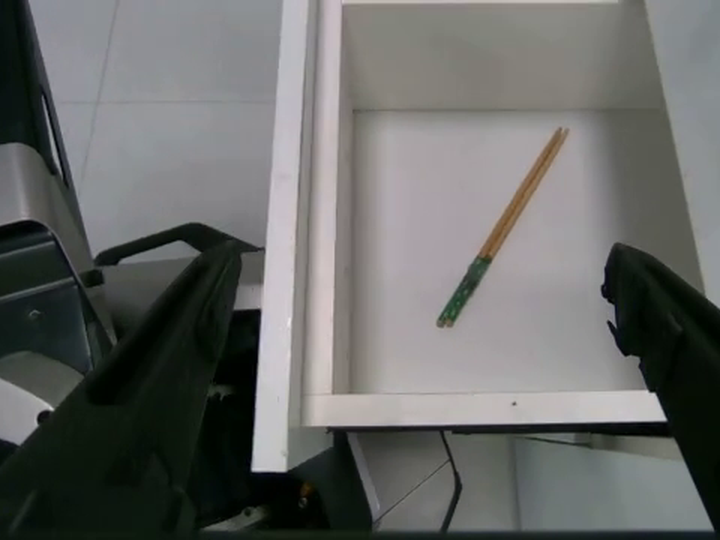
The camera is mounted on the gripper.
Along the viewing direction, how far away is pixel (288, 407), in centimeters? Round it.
25 cm
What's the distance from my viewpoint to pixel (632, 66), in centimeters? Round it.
42 cm
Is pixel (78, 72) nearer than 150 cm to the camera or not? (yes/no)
Yes
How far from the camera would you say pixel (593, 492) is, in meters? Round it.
0.39 m
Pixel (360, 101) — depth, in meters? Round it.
0.48 m
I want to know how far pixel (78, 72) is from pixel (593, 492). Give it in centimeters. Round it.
120 cm
